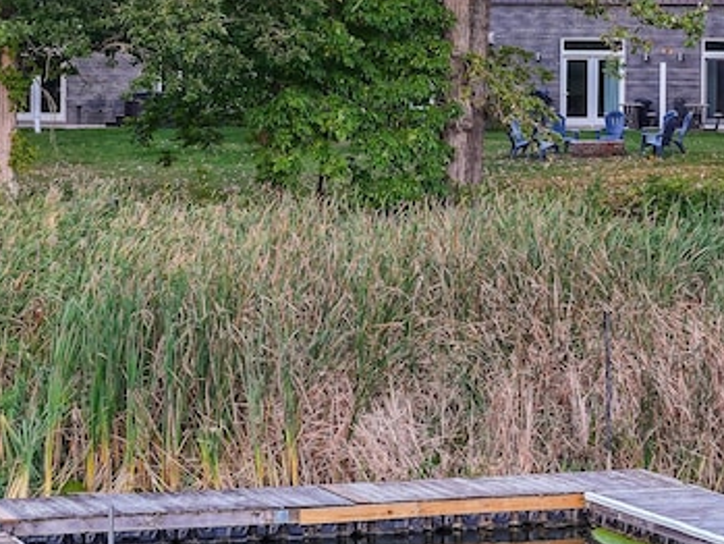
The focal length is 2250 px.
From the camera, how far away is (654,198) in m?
27.9

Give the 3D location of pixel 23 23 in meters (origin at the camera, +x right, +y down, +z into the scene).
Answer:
(-3.49, -2.56, 23.15)

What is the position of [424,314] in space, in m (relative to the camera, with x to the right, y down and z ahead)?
(0.48, 0.33, 17.41)

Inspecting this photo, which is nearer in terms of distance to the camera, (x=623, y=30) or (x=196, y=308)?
(x=196, y=308)

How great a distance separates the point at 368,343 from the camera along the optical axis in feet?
55.5

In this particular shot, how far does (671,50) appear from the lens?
133 feet

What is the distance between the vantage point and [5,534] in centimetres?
1420

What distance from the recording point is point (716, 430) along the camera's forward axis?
17.3 metres

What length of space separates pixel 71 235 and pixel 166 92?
665cm

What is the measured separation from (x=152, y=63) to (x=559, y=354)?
814 centimetres

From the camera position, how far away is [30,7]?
2386 cm

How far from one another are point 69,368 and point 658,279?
502 cm

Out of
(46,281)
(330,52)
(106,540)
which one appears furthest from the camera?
(330,52)

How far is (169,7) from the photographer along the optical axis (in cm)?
2328

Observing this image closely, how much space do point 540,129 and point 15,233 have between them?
999cm

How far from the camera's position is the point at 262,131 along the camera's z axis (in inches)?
1045

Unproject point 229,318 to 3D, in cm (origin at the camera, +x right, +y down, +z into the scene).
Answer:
(-98, 34, 1652)

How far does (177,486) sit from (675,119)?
2195cm

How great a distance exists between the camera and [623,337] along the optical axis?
17.5m

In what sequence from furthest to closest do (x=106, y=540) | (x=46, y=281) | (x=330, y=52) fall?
(x=330, y=52), (x=46, y=281), (x=106, y=540)

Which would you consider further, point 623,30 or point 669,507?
point 623,30

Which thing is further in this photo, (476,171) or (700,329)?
(476,171)

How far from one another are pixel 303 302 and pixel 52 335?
1.90 m
